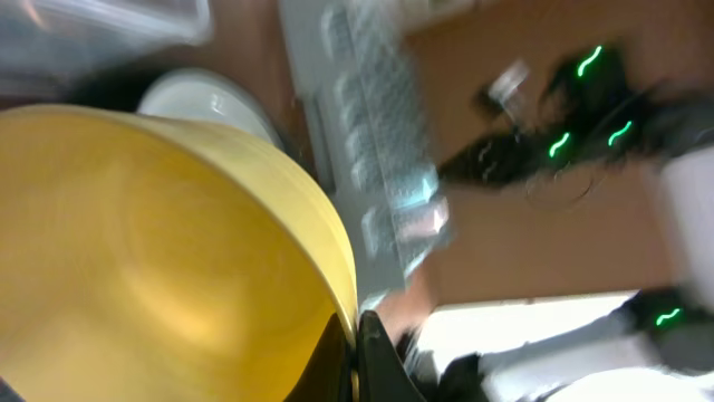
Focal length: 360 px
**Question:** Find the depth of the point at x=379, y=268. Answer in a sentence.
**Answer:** From the lens, the point at x=379, y=268 is about 48.8 centimetres away.

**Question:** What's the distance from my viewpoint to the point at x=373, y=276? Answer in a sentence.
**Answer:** Seen from the camera, the point at x=373, y=276 lies at a depth of 49.0 centimetres.

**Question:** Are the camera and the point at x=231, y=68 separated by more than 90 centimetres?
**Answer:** Nope

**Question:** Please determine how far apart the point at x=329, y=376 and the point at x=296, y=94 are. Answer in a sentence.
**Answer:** Between the point at x=329, y=376 and the point at x=296, y=94, the distance is 48.4 centimetres.

